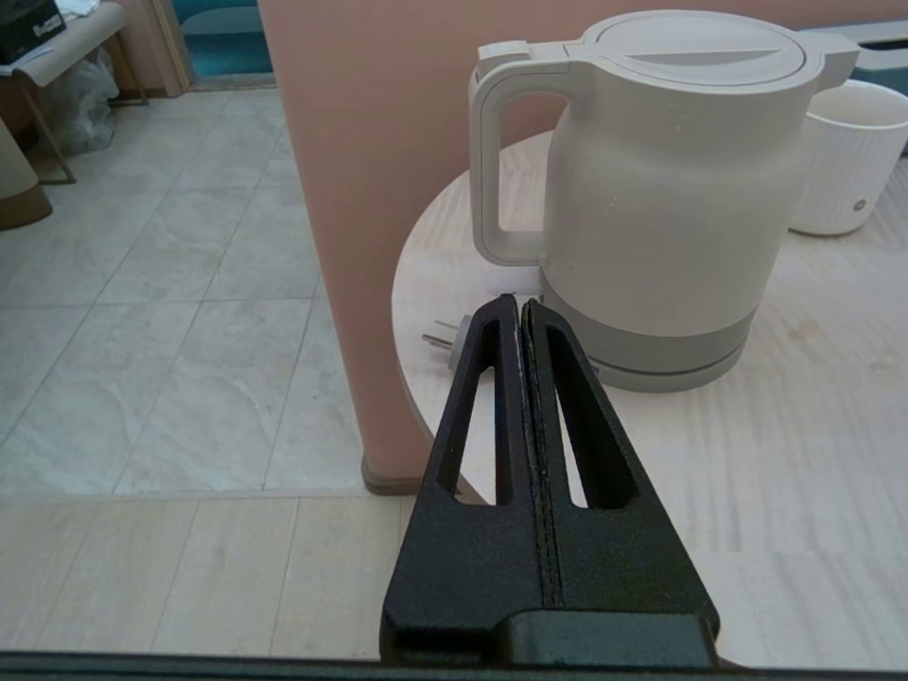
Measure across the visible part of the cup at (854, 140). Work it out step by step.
True size ≈ 12.7 cm
Edge pixels: (827, 234), (871, 84)
Size in pixels = √((871 − 827)² + (234 − 84)²) = 156 px
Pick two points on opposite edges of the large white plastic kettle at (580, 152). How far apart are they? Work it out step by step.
True size ≈ 18.1 cm
Edge pixels: (470, 109), (784, 233)
Size in pixels = √((784 − 470)² + (233 − 109)²) = 338 px
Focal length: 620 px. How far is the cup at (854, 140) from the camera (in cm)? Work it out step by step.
Depth = focal length × true size ÷ size in pixels = 620 × 12.7 ÷ 156 = 50.5 cm
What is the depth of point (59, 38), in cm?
202.8
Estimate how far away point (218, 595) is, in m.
1.10
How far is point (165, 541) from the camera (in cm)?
117.4
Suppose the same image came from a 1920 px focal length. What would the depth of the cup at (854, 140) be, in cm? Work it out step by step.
Depth = focal length × true size ÷ size in pixels = 1920 × 12.7 ÷ 156 = 156.3 cm
